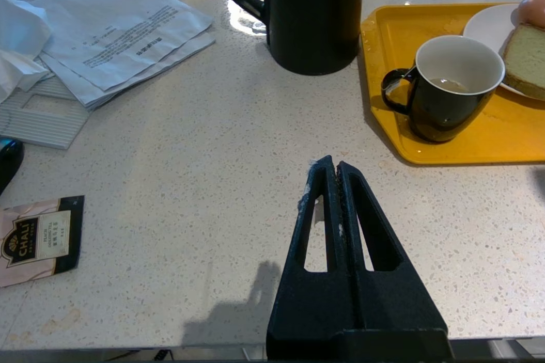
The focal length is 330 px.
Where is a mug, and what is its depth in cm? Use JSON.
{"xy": [456, 74], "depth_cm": 38.7}
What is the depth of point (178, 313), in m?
0.32
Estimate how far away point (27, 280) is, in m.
0.34
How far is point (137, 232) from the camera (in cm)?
36.1
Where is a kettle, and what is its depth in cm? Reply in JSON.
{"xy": [309, 19], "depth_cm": 40.6}
